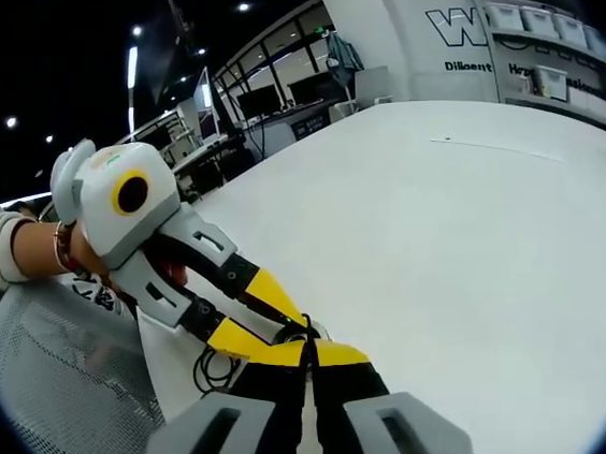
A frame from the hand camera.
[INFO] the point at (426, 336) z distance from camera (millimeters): 120
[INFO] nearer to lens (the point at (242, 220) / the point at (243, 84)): point at (242, 220)
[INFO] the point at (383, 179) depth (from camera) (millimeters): 311
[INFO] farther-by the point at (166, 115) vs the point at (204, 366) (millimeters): 3961
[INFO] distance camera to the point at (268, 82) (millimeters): 3784
